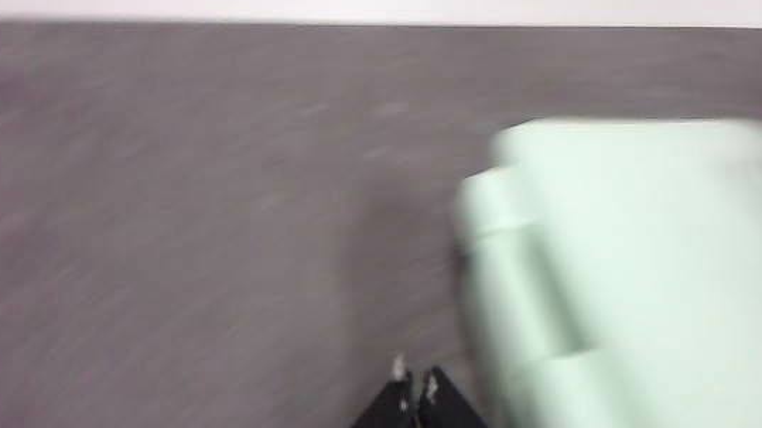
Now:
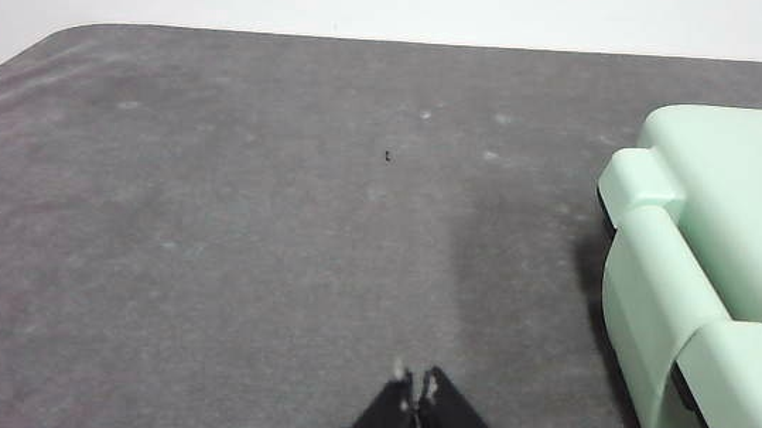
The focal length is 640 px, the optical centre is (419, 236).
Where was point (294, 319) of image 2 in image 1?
[195, 349]
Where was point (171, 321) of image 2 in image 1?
[74, 363]
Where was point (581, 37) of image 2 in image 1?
[463, 12]
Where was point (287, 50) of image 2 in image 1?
[167, 38]
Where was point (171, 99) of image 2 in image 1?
[48, 108]
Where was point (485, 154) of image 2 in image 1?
[373, 152]
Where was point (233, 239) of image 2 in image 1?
[128, 268]
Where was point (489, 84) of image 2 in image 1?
[376, 69]
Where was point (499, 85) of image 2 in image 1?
[385, 70]
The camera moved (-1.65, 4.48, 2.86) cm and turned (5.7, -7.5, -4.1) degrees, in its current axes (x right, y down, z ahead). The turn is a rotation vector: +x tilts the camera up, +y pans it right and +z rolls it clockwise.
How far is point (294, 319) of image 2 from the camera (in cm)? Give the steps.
Same point in image 1: (195, 349)
Lens distortion: small
Corrected for the turn = (195, 349) rotated by (-5.7, 7.5, 4.1) degrees = (272, 397)
Parallax in y = 397 - 319 = 78 px
Pixels from centre = 397 - 236 = 161 px
Depth = (focal length * move down - pixels from centre * move ahead) / parallax = (640 * 4.48 - 161 * 2.86) / 78 = (2867.2 - 460.46) / 78 = 2406.74 / 78 = 30.9 cm
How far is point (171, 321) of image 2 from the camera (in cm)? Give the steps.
Same point in image 1: (74, 363)
Lens distortion: small
Corrected for the turn = (74, 363) rotated by (-5.7, 7.5, 4.1) degrees = (159, 400)
Parallax in y = 400 - 321 = 79 px
Pixels from centre = 400 - 236 = 164 px
Depth = (focal length * move down - pixels from centre * move ahead) / parallax = (640 * 4.48 - 164 * 2.86) / 79 = (2867.2 - 469.04) / 79 = 2398.16 / 79 = 30.4 cm
